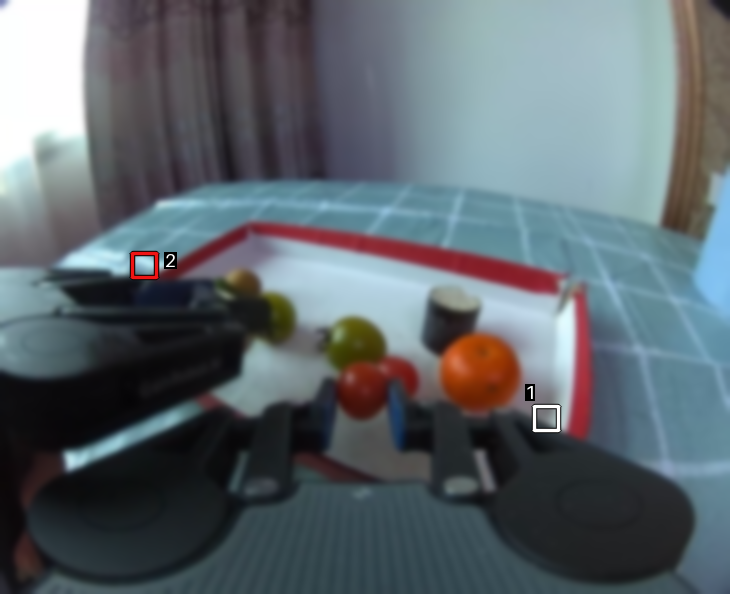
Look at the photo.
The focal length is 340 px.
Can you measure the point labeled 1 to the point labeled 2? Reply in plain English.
About 17.0 in apart.

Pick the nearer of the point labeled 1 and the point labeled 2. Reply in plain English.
The point labeled 1 is in front.

